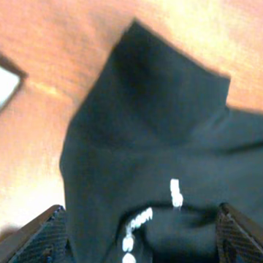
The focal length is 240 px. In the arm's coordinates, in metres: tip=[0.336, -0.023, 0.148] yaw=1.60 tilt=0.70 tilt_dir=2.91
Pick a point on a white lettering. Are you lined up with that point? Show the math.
White lettering: at (175, 193)
Going straight down, the gripper lands at: (103, 196)
Offset right in the image ≈ 0.078 m
Offset up in the image ≈ 0.004 m
Image right, in the arm's axes = (cos(yaw), sin(yaw)) = (cos(1.60), sin(1.60)) = (-0.029, 1.000)
Image up, in the arm's axes = (-sin(yaw), cos(yaw)) = (-1.000, -0.029)
Move = offset right × image right + offset up × image up = 0.078 × (-0.029, 1.000) + 0.004 × (-1.000, -0.029) = (-0.006, 0.078) m
Goal = tip + move = (0.336, -0.023) + (-0.006, 0.078) = (0.330, 0.055) m
Distance to move = √((-0.006)² + 0.078²) = 0.078 m
Lined up (within 0.02 m)? 0.078 ≥ 0.02, so no
